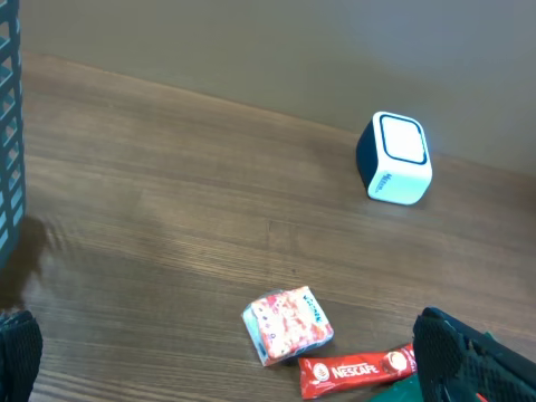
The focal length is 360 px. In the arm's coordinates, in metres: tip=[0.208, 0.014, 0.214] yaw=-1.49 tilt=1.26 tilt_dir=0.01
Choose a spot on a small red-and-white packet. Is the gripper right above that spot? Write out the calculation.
Small red-and-white packet: pixel (287, 325)
Going straight down, the gripper lands: below the image
Error right in the image ≈ 0.103 m
Error up in the image ≈ 0.114 m
Image right, in the arm's axes = (cos(yaw), sin(yaw)) = (cos(-1.49), sin(-1.49)) = (0.081, -0.997)
Image up, in the arm's axes = (-sin(yaw), cos(yaw)) = (0.997, 0.081)
Move = error right * image right + error up * image up = 0.103 * (0.081, -0.997) + 0.114 * (0.997, 0.081) = (0.122, -0.093) m
Target = tip + move = (0.208, 0.014) + (0.122, -0.093) = (0.330, -0.079) m
Length of the move = sqrt(0.122^2 + (-0.093)^2) = 0.153 m
Lined up (within 0.02 m)? 0.153 >= 0.02, so no
